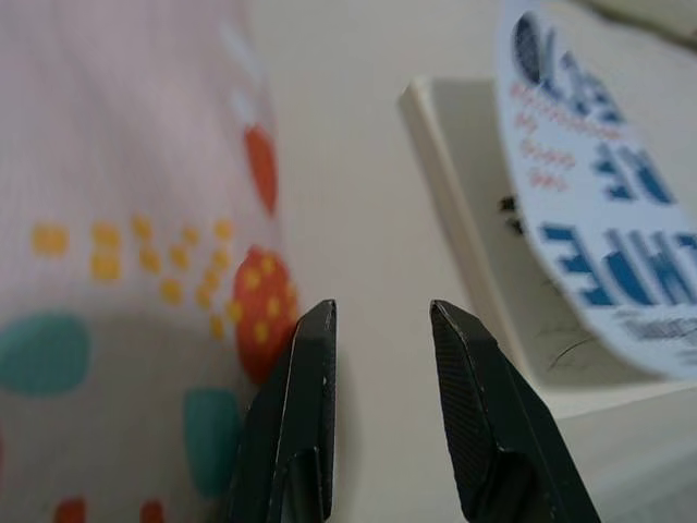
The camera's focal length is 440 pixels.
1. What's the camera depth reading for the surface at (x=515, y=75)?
213 millimeters
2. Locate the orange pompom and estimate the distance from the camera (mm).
No orange pompom in view, so I can't say.
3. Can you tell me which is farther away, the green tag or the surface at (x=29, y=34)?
This photo doesn't show any green tag.
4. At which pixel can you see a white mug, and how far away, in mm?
I can't find the white mug in this picture.
